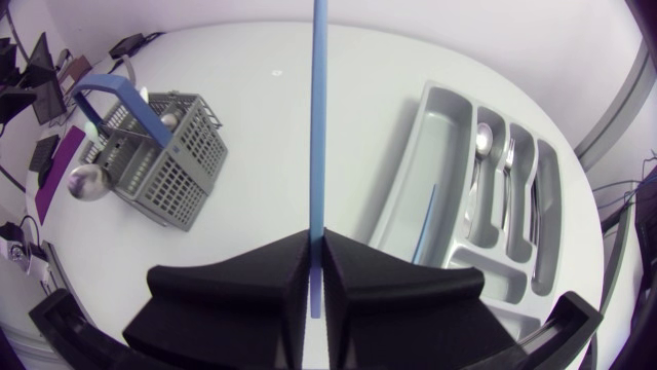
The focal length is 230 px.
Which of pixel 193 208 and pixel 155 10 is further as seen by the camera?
pixel 155 10

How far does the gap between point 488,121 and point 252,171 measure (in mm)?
387

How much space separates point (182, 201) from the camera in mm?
257

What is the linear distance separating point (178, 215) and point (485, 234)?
39.1 cm

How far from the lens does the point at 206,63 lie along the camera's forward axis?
1.666 feet

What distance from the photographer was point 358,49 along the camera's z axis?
476 mm

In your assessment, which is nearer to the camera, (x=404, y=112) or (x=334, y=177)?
(x=334, y=177)

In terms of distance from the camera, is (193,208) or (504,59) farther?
(504,59)

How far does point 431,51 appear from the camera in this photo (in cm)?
47.0

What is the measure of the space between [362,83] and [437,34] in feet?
1.038

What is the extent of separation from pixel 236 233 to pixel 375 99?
1.017 ft

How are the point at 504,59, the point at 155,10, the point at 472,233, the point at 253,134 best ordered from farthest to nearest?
the point at 155,10 → the point at 504,59 → the point at 253,134 → the point at 472,233

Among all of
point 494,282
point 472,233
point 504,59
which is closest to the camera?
point 494,282

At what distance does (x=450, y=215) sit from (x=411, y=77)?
0.299 metres

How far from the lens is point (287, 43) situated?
511 mm

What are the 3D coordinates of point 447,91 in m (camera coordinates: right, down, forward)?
(0.204, -0.129, 0.316)

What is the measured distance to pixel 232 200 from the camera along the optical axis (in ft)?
1.004

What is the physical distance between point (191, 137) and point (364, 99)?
0.936ft

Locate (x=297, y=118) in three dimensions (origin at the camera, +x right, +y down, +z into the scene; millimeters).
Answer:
(-36, -89, 373)

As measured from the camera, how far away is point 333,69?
43.9 cm

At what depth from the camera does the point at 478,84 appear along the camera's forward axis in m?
0.407

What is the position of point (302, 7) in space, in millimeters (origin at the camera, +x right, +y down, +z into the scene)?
(-48, -479, 552)

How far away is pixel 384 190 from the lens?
299 mm
